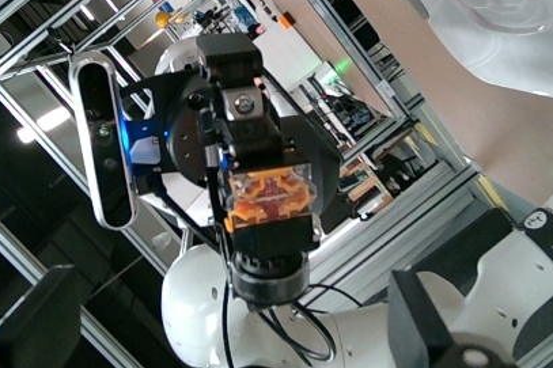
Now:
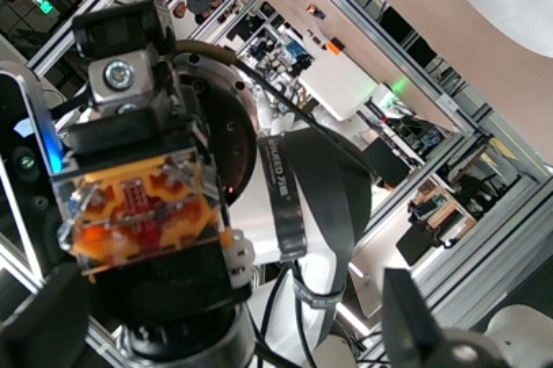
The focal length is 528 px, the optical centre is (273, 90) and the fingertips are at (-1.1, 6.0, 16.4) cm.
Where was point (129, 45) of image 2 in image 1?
[245, 80]
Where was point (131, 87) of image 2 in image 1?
[251, 112]
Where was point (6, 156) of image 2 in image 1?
[90, 127]
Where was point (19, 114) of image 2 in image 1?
[103, 95]
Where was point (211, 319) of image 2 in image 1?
[294, 258]
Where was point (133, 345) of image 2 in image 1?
[243, 266]
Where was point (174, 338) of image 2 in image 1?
[275, 267]
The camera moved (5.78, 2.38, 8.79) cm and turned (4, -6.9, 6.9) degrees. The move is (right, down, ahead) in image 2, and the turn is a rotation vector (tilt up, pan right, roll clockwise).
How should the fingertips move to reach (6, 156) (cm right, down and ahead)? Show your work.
Match in image 1: (90, 127)
Lens distortion: small
Without the rotation = (90, 127) rotated by (-4, 6.9, -6.9) degrees = (165, 180)
Disparity in x = 165 − 6 = 159 px
Pixels from centre = 165 − 273 = -108 px
Depth = (focal length × move right − pixels from centre × move ahead) ÷ disparity = (528 × 5.78 − (-108) × 8.79) ÷ 159 = (3051.84 − (-949.32)) ÷ 159 = 4001.16 ÷ 159 = 25.2 cm
Right of the camera ≈ -12.9 cm
Down from the camera ≈ 3.2 cm
From the fingertips = (right, down, depth) − fingertips = (-12.9, 3.2, 25.2) − (-1.1, 6.0, 16.4) = (-11.8, -2.8, 8.8) cm
If I closed now, would that point be between the fingertips? no
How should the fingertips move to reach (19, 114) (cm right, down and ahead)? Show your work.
Match in image 1: (103, 95)
Lens distortion: small
Without the rotation = (103, 95) rotated by (-4, 6.9, -6.9) degrees = (174, 147)
Disparity in x = 174 − 19 = 155 px
Pixels from centre = 174 − 273 = -99 px
Depth = (focal length × move right − pixels from centre × move ahead) ÷ disparity = (528 × 5.78 − (-99) × 8.79) ÷ 155 = (3051.84 − (-870.21)) ÷ 155 = 3922.05 ÷ 155 = 25.3 cm
Right of the camera = (x − centre x) × depth ÷ focal length = (19 − 273) × 25.3 ÷ 528 = -12.2 cm
Down from the camera = (y − centre y) × depth ÷ focal length = (114 − 90) × 25.3 ÷ 528 = 1.2 cm
From the fingertips = (right, down, depth) − fingertips = (-12.2, 1.2, 25.3) − (-1.1, 6.0, 16.4) = (-11.1, -4.8, 8.9) cm
If I closed now, would that point be between the fingertips? no
